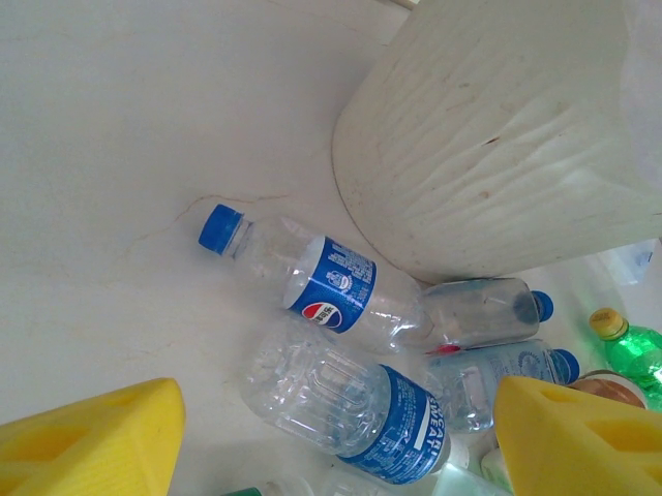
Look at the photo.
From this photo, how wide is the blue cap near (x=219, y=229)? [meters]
0.018 m
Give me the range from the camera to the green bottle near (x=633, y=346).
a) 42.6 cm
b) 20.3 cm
a
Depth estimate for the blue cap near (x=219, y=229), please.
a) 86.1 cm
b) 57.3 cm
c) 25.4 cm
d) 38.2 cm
c
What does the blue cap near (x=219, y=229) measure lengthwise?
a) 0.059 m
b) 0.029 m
b
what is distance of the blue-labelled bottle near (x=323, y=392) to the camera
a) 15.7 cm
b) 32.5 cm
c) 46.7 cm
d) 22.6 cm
d
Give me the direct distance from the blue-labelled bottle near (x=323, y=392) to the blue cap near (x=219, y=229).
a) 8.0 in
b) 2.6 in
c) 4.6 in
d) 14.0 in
c
